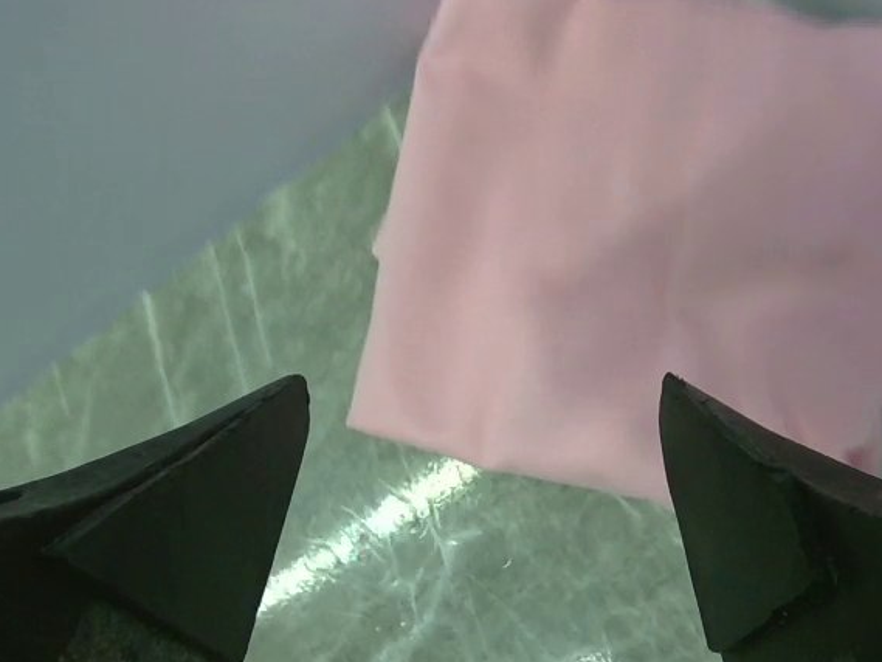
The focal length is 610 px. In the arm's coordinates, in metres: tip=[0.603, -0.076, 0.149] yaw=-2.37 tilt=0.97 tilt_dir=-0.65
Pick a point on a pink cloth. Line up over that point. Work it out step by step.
Pink cloth: at (656, 179)
Spot straight below the gripper: (548, 381)
Offset right in the image ≈ 0.046 m
Offset up in the image ≈ 0.084 m
Image right, in the arm's axes = (cos(yaw), sin(yaw)) = (cos(-2.37), sin(-2.37)) = (-0.717, -0.697)
Image up, in the arm's axes = (-sin(yaw), cos(yaw)) = (0.697, -0.717)
Move = offset right × image right + offset up × image up = 0.046 × (-0.717, -0.697) + 0.084 × (0.697, -0.717) = (0.026, -0.092) m
New position = tip + move = (0.603, -0.076) + (0.026, -0.092) = (0.629, -0.168) m
Distance to move = √(0.026² + (-0.092)²) = 0.096 m
Lined up before the move (within 0.02 m)? 0.096 ≥ 0.02, so no
